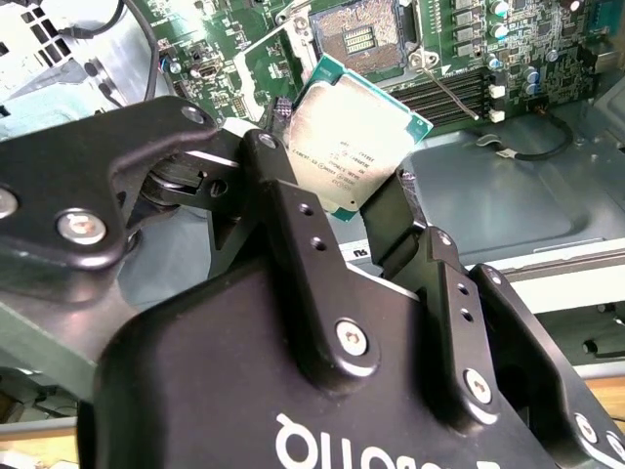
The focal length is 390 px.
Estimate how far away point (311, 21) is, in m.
0.257
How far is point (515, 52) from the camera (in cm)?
27.2
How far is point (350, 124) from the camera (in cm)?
14.0
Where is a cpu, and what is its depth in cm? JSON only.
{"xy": [352, 147], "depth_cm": 14.5}
